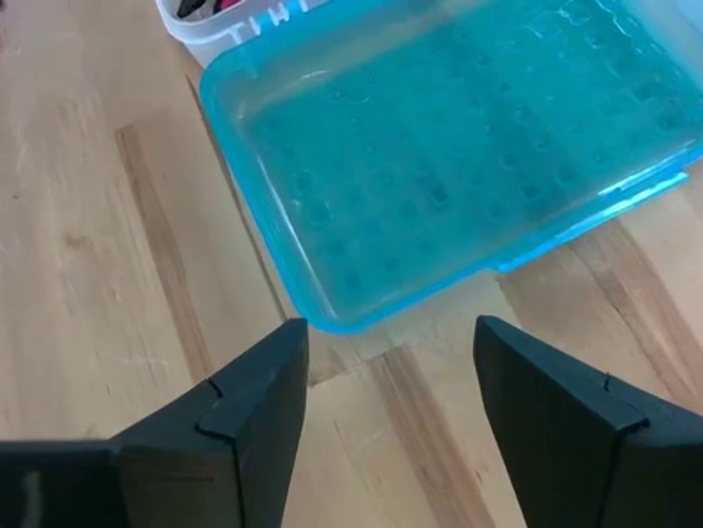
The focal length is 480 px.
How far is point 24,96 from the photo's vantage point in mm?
245

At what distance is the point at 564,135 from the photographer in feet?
0.679

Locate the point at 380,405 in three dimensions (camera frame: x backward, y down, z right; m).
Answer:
(-0.185, 0.055, 0.011)

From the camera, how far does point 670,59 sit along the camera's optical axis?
21.1 cm

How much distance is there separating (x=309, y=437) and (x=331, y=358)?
0.102ft

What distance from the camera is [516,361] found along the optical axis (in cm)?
8.6

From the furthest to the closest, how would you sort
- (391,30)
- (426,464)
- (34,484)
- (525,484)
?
(391,30) > (426,464) > (525,484) > (34,484)

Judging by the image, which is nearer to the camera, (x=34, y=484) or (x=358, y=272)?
(x=34, y=484)

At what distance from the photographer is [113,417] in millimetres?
195

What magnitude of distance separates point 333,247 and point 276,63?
0.087 metres

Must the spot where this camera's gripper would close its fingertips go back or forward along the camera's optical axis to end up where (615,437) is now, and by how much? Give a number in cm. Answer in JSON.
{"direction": "back", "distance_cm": 4.9}

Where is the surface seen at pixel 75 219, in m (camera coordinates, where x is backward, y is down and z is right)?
(-0.222, -0.021, -0.128)

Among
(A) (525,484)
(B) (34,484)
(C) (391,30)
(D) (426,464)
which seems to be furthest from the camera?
(C) (391,30)

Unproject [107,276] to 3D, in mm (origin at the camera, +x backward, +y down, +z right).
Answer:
(-212, 5, -108)

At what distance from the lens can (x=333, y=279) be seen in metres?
0.200

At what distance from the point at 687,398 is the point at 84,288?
0.250 meters

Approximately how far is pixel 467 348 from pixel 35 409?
0.180 metres

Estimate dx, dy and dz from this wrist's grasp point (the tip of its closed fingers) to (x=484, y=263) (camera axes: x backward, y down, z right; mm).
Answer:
(-73, -18, 39)

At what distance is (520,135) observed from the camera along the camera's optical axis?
0.686ft

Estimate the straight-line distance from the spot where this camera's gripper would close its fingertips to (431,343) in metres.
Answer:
0.084

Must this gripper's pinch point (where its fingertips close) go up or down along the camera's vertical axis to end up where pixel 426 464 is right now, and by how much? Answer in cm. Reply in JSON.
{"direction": "down", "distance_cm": 5.7}

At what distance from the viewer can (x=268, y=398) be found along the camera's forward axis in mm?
71

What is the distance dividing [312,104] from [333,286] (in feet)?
0.286

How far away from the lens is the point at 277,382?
0.250 ft

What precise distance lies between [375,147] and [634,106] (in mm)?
116

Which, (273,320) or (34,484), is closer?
(34,484)

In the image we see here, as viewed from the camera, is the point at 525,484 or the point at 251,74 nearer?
the point at 525,484
